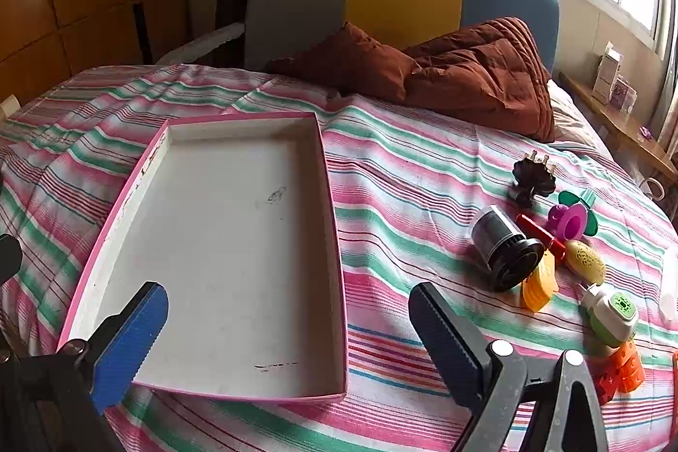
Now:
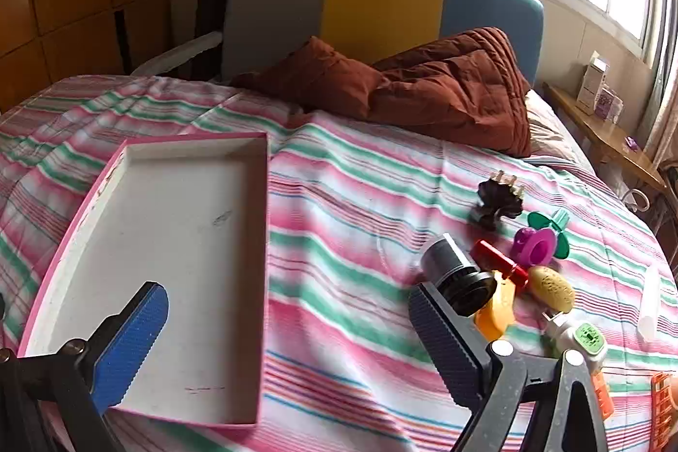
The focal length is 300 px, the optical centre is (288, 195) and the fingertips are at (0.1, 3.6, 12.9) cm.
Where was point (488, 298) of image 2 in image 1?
[535, 265]
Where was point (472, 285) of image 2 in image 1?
[522, 251]
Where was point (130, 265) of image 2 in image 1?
[183, 244]
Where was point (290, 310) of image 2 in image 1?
[359, 279]
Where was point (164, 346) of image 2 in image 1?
[226, 323]
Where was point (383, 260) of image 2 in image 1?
[437, 232]
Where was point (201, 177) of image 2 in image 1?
[250, 155]
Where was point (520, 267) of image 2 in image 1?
[558, 240]
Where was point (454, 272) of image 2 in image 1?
[506, 239]
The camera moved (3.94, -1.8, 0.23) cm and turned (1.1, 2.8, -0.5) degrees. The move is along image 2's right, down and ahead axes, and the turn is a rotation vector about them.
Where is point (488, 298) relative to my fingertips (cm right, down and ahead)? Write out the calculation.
Match in image 1: (535, 265)
Lens distortion: large, but it mostly cancels out here
Without the rotation = (535, 265) rotated by (-1.1, -2.8, 0.5) degrees = (512, 270)
Parallax in y = 270 - 298 = -28 px
Pixels from centre = 270 - 195 = 75 px
Depth = (focal length * move down - pixels from centre * move ahead) / parallax = (300 * (-1.8) - 75 * 0.23) / (-28) = (-540 - 17.25) / (-28) = -557.25 / (-28) = 19.9 cm
Right of the camera ~ 16.8 cm
Down from the camera ~ 8.6 cm
Offset = (right, down, depth) - fingertips = (16.8, 8.6, 19.9) - (0.1, 3.6, 12.9) = (16.7, 5.0, 7.0) cm
Would closing now pinch that exact spot? no
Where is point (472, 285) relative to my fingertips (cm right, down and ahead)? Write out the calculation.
Match in image 1: (522, 251)
Lens distortion: too large to triangulate
Estimated depth ~ 18.8 cm
Right of the camera ~ 13.9 cm
Down from the camera ~ 6.8 cm
Offset = (right, down, depth) - fingertips = (13.9, 6.8, 18.8) - (0.1, 3.6, 12.9) = (13.8, 3.2, 5.9) cm
Would closing now pinch that exact spot? no
